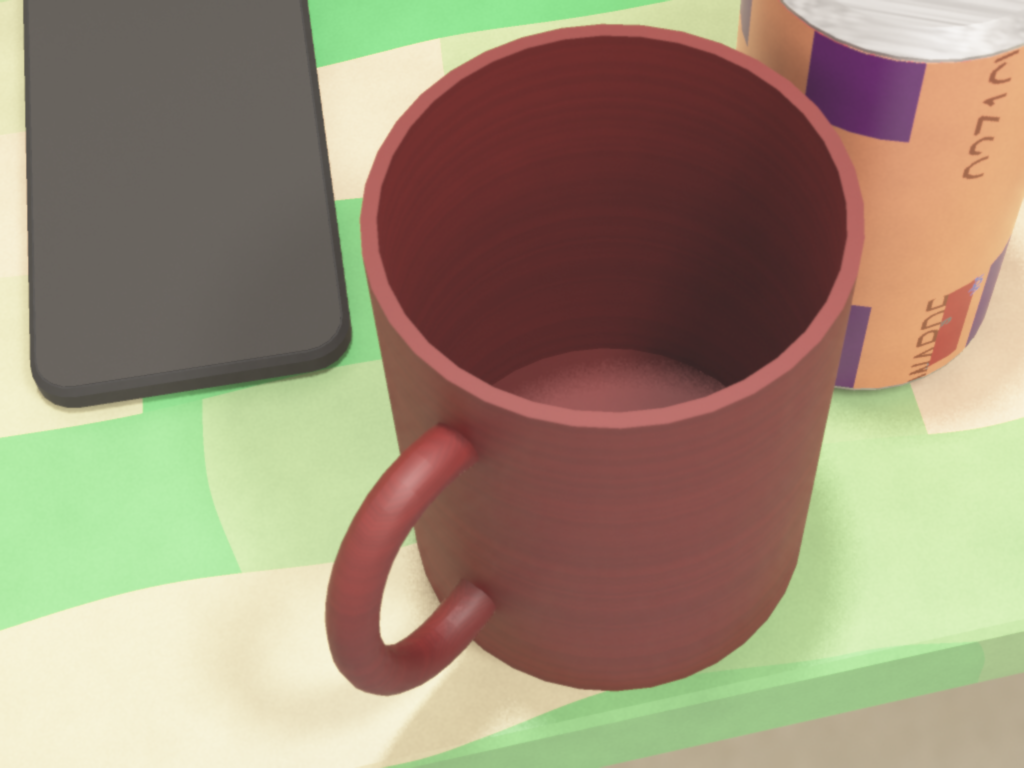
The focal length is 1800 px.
depth order the mug at pixel (599, 295) vs the surface at (394, 375) - farther	the mug at pixel (599, 295)
depth reading for the surface at (57, 168)	46.3 cm
the surface at (360, 320) observed depth	44.4 cm
shallower of the surface at (815, 95) and the surface at (319, 577)	the surface at (815, 95)
range to the surface at (241, 358)	42.9 cm
